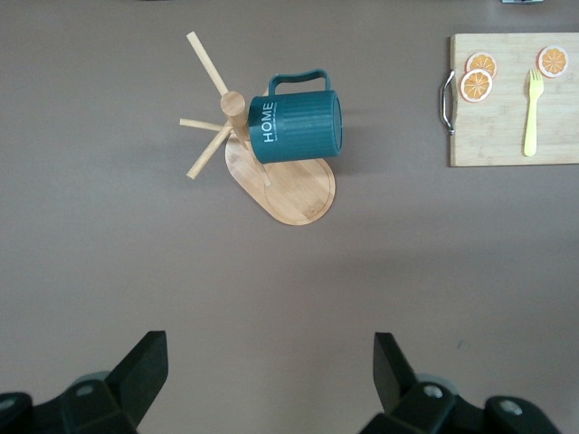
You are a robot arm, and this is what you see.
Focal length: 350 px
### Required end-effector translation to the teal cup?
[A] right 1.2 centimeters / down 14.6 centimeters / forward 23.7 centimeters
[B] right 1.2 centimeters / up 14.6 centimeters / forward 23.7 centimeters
B

